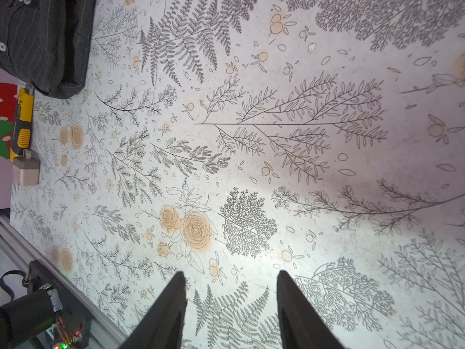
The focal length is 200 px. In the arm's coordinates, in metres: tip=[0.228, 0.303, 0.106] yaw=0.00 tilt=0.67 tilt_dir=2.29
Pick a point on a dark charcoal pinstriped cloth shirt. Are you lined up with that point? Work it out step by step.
Dark charcoal pinstriped cloth shirt: at (30, 37)
Where the gripper would land, going straight down: (277, 232)
Gap right in the picture ≈ -0.355 m
Gap up in the picture ≈ 0.240 m
Picture right, in the arm's axes = (cos(yaw), sin(yaw)) = (cos(0.00), sin(0.00)) = (1.000, 0.000)
Picture up, in the arm's axes = (-sin(yaw), cos(yaw)) = (0.000, 1.000)
Move = gap right × picture right + gap up × picture up = -0.355 × (1.000, 0.000) + 0.240 × (0.000, 1.000) = (-0.355, 0.240) m
Goal = tip + move = (0.228, 0.303) + (-0.355, 0.240) = (-0.127, 0.543) m
Distance to move = √((-0.355)² + 0.240²) = 0.429 m
Lined up (within 0.02 m)? 0.429 ≥ 0.02, so no
